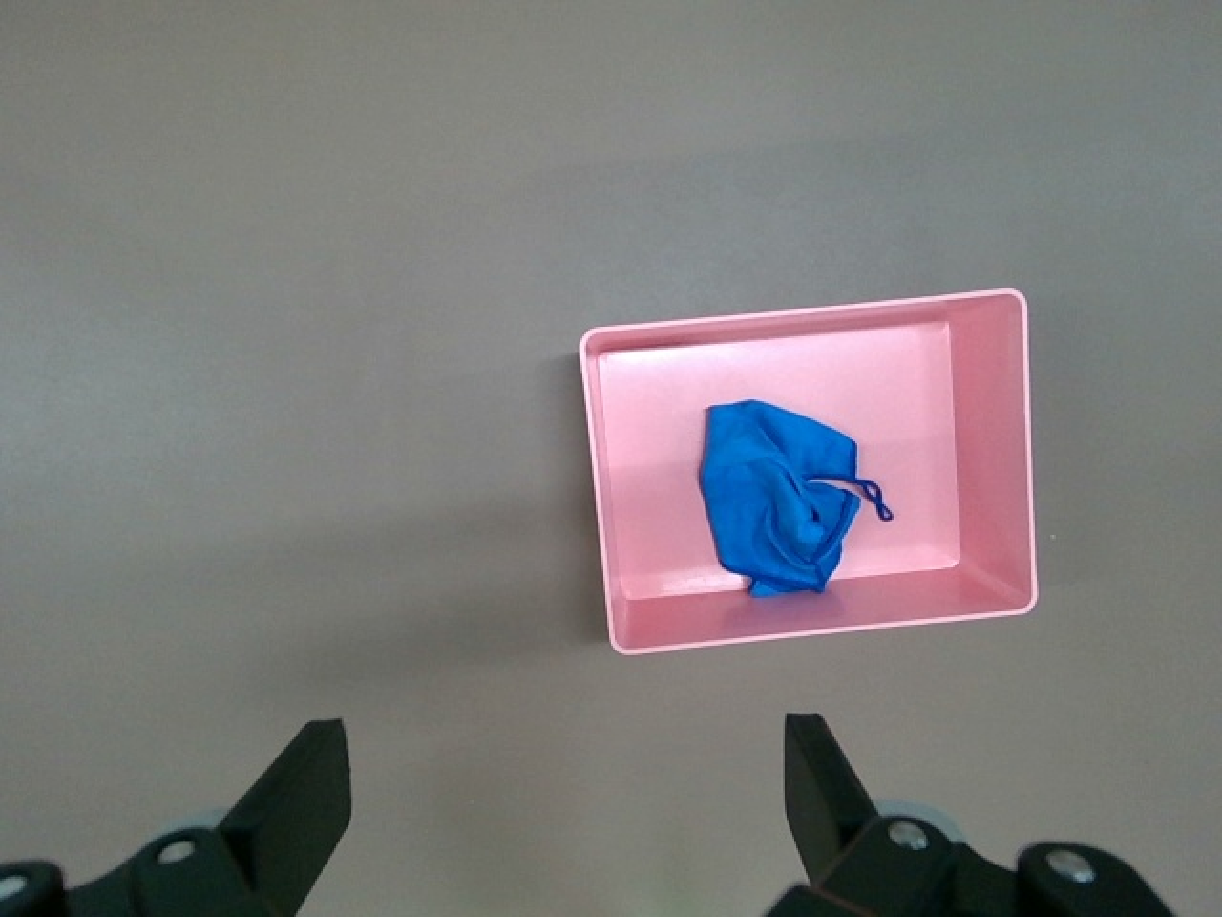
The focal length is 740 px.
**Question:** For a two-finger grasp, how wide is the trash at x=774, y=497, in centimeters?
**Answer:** 13.0

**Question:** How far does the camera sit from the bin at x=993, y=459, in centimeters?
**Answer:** 57.9

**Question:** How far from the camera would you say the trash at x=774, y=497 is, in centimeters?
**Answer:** 59.8

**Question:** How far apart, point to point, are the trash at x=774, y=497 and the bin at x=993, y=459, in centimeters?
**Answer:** 17.3

